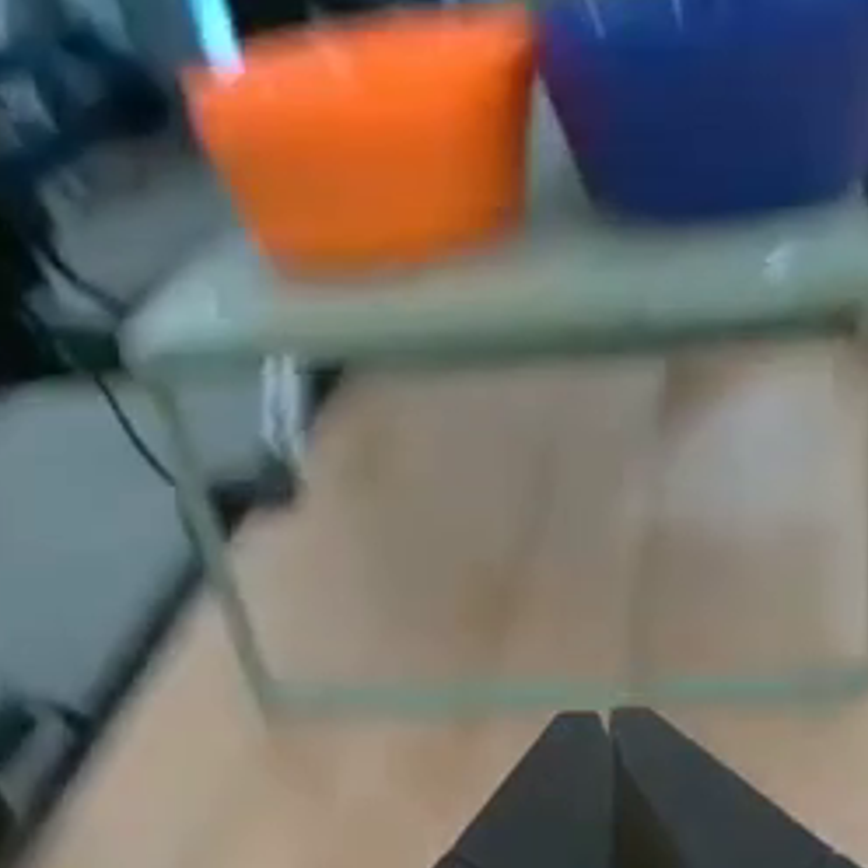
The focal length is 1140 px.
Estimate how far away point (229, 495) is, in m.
0.59
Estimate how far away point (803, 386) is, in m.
0.60
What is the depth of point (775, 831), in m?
0.08
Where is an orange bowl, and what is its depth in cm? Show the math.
Position in the image: (358, 124)
Endpoints: (220, 174), (525, 113)
Apparent span = sqrt((525 - 220)**2 + (174 - 113)**2) = 311 px
True span ~ 10.5 cm
Distance = focal length * true span / apparent span = 1140 * 10.5 / 311 = 38.5 cm
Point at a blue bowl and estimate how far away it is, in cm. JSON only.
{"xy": [726, 54], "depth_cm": 32.7}
